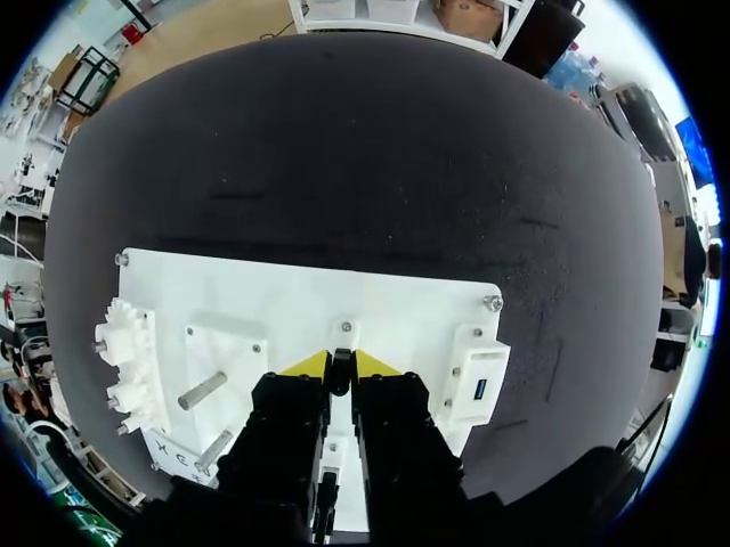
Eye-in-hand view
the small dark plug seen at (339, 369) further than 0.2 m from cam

no

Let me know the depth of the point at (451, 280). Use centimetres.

Estimated at 13 cm.

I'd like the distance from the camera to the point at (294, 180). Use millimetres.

Roughly 141 mm from the viewpoint.

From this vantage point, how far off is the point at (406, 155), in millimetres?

140 mm.

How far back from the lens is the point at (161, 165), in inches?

Close to 6 in.

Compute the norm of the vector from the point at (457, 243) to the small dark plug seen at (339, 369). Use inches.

I'd say 4 in.

